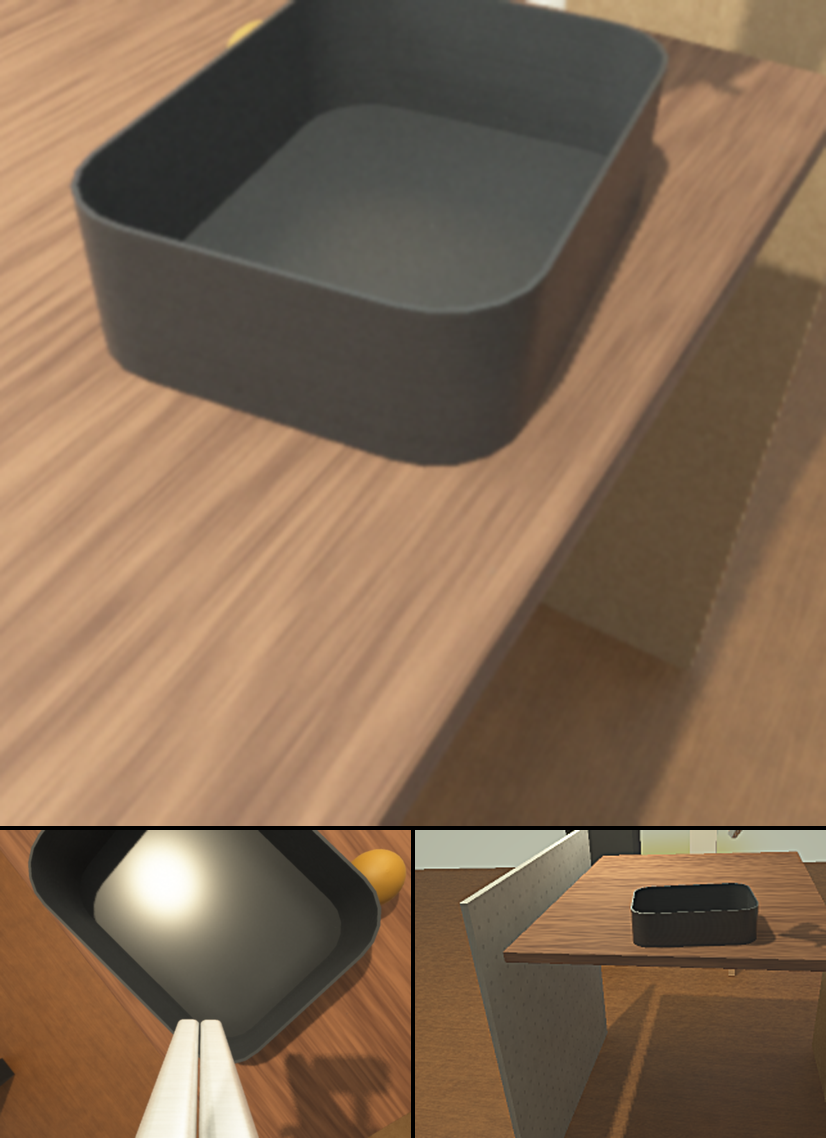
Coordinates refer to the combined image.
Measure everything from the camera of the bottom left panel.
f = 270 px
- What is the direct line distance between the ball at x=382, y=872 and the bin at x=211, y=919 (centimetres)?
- 17.8 centimetres
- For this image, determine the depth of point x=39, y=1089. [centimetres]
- 143.9 centimetres
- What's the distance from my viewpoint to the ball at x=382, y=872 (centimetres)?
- 25.0 centimetres
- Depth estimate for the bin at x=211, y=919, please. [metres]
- 0.326 metres
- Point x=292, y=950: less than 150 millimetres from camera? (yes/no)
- No
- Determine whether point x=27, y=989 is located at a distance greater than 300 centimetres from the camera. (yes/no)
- No
